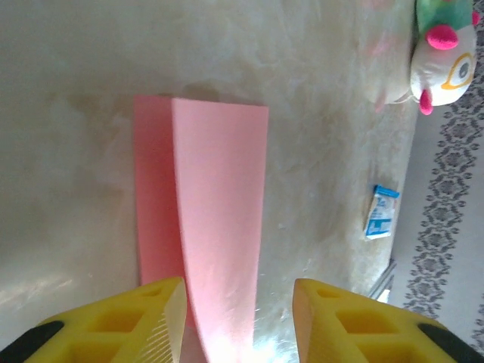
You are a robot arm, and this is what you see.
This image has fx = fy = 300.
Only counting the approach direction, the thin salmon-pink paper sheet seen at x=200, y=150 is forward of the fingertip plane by 8 centimeters.
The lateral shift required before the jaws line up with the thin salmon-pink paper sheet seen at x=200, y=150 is 2 centimeters left.
